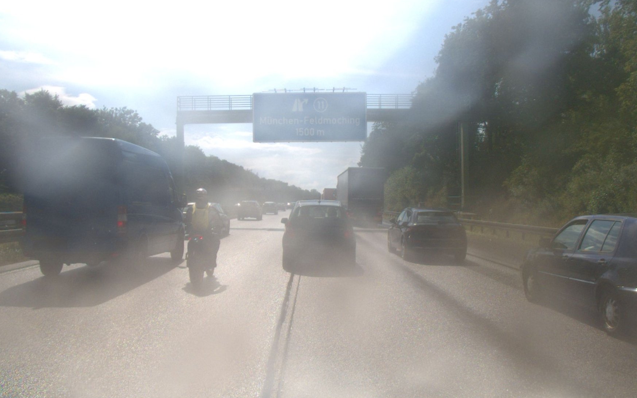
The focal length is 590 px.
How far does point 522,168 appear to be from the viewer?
124ft

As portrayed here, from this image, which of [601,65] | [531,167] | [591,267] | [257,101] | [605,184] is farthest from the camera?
[601,65]

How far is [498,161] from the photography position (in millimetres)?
47958

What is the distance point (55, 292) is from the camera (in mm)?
10358

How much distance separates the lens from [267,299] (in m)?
9.29

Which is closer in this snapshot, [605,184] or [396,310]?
[396,310]

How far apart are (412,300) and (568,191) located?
23695mm

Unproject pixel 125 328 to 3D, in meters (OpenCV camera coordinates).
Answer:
(-2.35, 1.49, 7.17)

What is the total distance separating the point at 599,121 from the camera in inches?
1208

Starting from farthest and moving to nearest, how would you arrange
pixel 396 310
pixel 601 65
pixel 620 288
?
pixel 601 65
pixel 396 310
pixel 620 288

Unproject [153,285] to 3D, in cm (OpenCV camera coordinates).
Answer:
(-300, 150, 1071)

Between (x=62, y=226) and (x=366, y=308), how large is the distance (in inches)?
230

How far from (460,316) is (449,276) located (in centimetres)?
467

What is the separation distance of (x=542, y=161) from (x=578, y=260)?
108 feet

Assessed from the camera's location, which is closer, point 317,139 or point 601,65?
point 317,139

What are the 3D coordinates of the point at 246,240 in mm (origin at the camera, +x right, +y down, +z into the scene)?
(-2959, 1607, 24191)

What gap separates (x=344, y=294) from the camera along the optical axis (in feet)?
32.8

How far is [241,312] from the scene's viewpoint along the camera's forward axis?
26.9ft

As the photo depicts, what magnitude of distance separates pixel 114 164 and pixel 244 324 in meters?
4.96

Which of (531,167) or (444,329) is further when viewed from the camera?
(531,167)

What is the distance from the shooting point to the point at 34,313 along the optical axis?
793 centimetres

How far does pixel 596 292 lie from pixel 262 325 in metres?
4.29

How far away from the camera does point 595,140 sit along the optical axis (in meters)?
30.3
